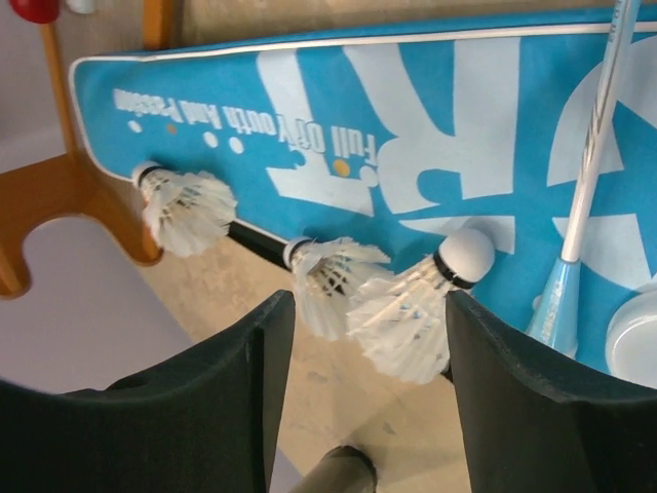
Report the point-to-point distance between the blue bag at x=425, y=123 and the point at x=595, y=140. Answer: 2.9 inches
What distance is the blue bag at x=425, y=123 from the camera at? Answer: 8.0 inches
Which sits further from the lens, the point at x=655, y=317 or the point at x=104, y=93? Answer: the point at x=104, y=93
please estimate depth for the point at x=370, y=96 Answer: 8.6 inches
